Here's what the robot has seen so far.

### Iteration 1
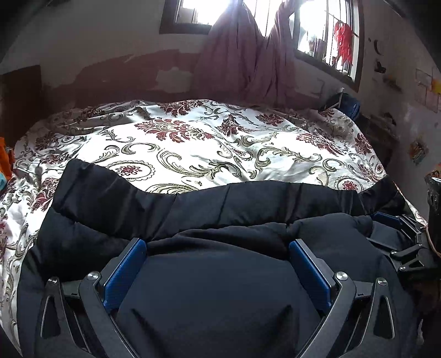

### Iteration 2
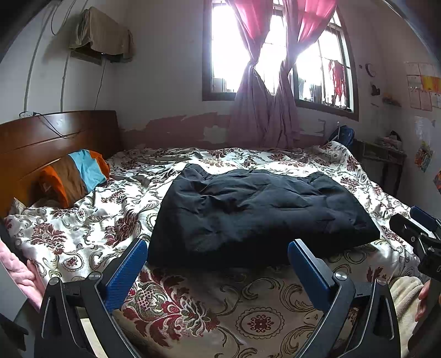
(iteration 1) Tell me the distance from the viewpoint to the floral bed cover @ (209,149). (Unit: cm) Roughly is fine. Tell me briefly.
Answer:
In camera coordinates, the floral bed cover @ (209,149) has a depth of 36cm.
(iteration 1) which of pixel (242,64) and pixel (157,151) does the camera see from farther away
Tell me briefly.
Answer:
Looking at pixel (242,64) and pixel (157,151), the one further back is pixel (242,64).
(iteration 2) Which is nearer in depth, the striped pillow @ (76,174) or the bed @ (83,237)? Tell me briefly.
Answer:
Depth-wise, of the striped pillow @ (76,174) and the bed @ (83,237), the nearer is the bed.
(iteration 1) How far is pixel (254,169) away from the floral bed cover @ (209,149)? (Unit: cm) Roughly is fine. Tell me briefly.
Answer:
Between pixel (254,169) and the floral bed cover @ (209,149), the distance is 12cm.
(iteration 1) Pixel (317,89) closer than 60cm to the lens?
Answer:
No.
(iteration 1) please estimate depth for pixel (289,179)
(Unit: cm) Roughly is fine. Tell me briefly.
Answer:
From where the picture was taken, pixel (289,179) is about 35cm away.
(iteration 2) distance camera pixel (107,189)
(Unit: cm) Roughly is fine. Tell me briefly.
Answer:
The camera is separated from pixel (107,189) by 75cm.
